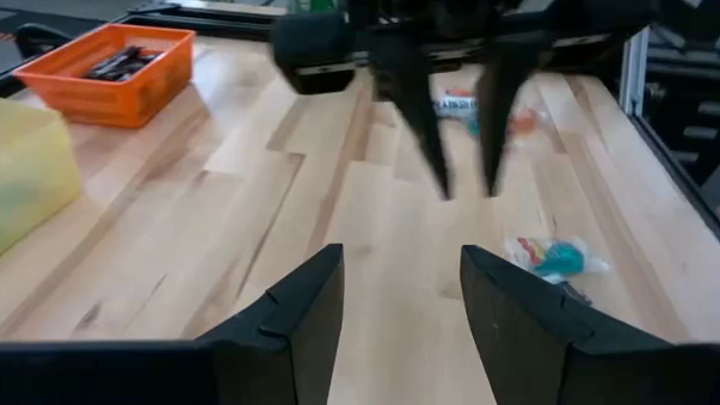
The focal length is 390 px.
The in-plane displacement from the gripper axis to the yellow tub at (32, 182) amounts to 0.255 meters to the left and 0.032 meters down.
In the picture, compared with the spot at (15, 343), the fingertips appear higher.
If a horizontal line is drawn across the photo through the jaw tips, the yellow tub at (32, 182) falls above it.
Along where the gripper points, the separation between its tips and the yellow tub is 0.167 meters.
